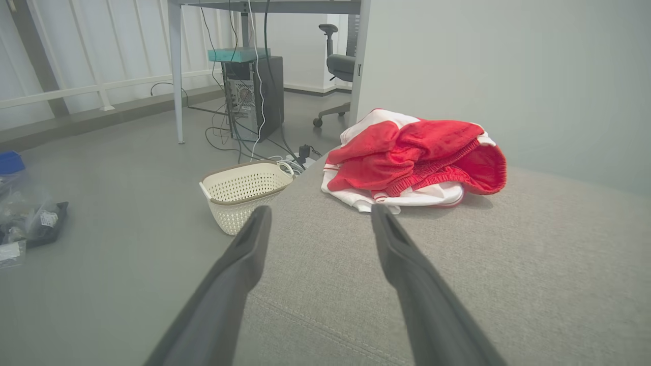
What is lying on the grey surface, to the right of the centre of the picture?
It is a crumpled piece of red and white fabric.
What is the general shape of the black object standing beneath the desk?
A rectangular box
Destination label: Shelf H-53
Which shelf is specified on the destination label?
The destination label specifies shelf H-53.
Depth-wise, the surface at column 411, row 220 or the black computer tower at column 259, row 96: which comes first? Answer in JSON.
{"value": "surface at column 411, row 220"}
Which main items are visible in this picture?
Red and white fabric, basket, desk, computer tower, cables, office chair
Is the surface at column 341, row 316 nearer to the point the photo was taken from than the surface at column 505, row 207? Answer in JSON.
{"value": true}
